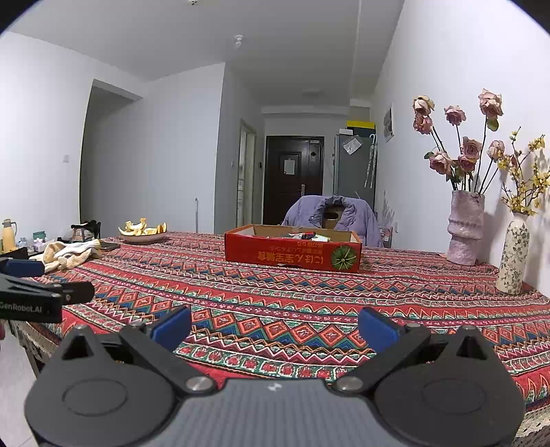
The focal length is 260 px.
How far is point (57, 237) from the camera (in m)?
2.03
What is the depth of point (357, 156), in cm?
305.0
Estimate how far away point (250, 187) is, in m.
4.51
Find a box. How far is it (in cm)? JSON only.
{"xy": [247, 244], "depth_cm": 60.4}
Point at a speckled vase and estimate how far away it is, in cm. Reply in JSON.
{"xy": [464, 227], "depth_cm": 63.9}
